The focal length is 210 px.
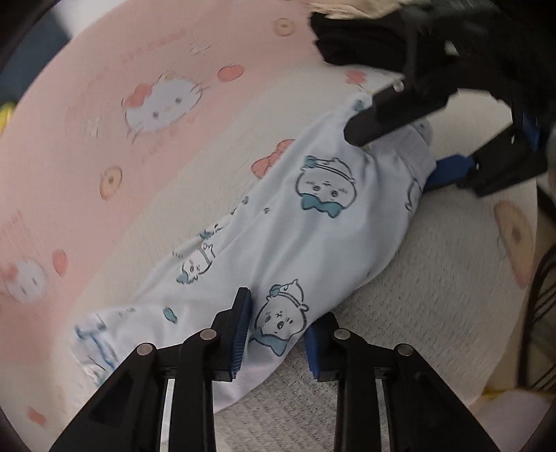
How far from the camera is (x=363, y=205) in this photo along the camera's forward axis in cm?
11.6

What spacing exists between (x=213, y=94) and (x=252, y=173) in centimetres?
26.8

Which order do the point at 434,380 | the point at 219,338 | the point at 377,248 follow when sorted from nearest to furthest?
the point at 434,380, the point at 219,338, the point at 377,248

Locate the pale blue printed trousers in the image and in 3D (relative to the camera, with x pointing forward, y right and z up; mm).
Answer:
(313, 223), at (123, 21, 7)

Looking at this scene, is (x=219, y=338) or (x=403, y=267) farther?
(x=403, y=267)

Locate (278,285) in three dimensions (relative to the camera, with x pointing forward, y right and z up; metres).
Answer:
(0.118, 0.001, -0.028)

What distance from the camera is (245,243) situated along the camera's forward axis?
0.142 meters

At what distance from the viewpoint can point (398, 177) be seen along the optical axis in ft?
0.388

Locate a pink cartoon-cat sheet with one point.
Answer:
(139, 122)

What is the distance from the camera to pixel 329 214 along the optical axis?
12.1 centimetres

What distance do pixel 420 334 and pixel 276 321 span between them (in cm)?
9.4

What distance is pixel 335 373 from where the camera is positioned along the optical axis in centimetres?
6.8

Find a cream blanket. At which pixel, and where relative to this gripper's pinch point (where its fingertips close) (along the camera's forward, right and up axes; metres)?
[434, 296], offset (-0.020, 0.106, -0.006)

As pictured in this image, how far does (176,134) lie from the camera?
0.316m

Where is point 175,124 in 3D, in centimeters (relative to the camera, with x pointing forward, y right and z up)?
(32.6, -18.6, 20.4)

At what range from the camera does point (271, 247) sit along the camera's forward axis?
12.9 centimetres

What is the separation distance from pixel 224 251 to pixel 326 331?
0.091 metres

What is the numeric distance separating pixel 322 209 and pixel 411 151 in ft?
0.260

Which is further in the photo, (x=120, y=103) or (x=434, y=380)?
(x=120, y=103)

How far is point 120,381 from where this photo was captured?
0.159ft
